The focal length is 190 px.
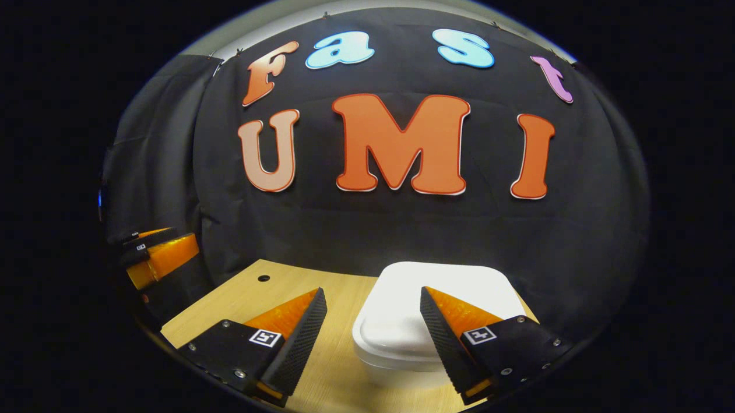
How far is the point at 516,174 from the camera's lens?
38.9 cm

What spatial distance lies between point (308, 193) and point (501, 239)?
641mm

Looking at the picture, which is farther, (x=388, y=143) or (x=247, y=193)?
(x=247, y=193)

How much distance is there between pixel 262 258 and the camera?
0.777 metres

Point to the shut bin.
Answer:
(403,329)

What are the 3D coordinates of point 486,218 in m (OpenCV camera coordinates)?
(0.350, 0.038, 0.465)

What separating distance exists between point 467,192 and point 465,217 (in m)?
0.084

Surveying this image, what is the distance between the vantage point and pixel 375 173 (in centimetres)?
48.2

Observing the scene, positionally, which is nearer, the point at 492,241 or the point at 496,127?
the point at 496,127

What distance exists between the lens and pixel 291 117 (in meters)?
0.469

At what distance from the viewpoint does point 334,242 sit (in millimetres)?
618

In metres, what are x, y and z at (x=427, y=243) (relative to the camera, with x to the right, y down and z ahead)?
(0.183, 0.128, 0.536)

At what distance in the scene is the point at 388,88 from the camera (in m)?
0.387

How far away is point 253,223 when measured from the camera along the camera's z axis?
699 mm

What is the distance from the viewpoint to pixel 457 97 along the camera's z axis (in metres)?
0.353

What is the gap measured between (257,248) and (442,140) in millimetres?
884

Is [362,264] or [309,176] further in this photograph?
[362,264]

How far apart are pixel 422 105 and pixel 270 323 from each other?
515 mm
